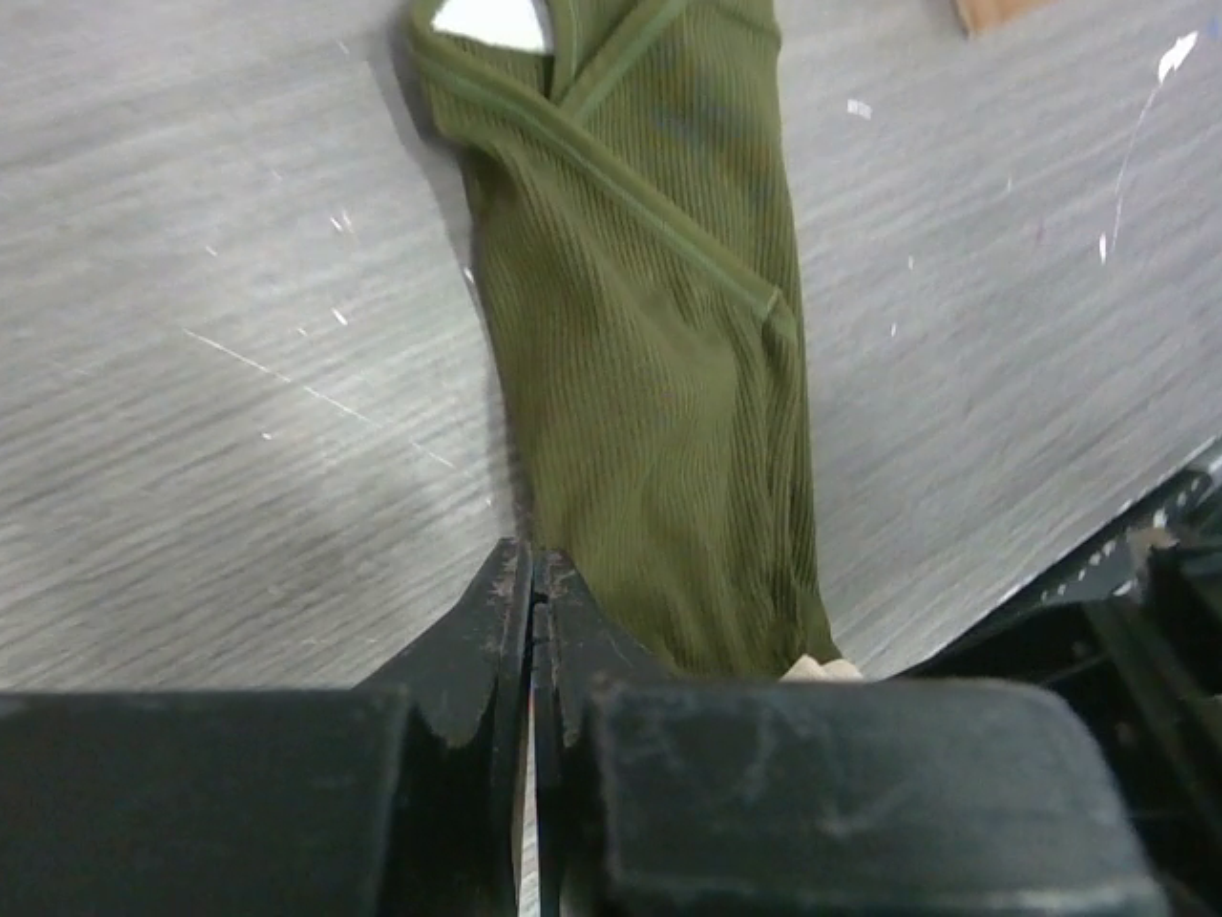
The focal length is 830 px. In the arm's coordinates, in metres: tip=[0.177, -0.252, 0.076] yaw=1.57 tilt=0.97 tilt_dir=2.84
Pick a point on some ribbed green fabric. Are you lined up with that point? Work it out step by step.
Ribbed green fabric: at (617, 134)
Where the gripper would land, going straight down: (429, 542)
Offset right in the image ≈ 0.049 m
Offset up in the image ≈ 0.109 m
Image right, in the arm's axes = (cos(yaw), sin(yaw)) = (cos(1.57), sin(1.57)) = (0.001, 1.000)
Image up, in the arm's axes = (-sin(yaw), cos(yaw)) = (-1.000, 0.001)
Move = offset right × image right + offset up × image up = 0.049 × (0.001, 1.000) + 0.109 × (-1.000, 0.001) = (-0.109, 0.049) m
Goal = tip + move = (0.177, -0.252) + (-0.109, 0.049) = (0.068, -0.203) m
Length of the move = √((-0.109)² + 0.049²) = 0.120 m
Lined up (within 0.02 m)? 0.120 ≥ 0.02, so no
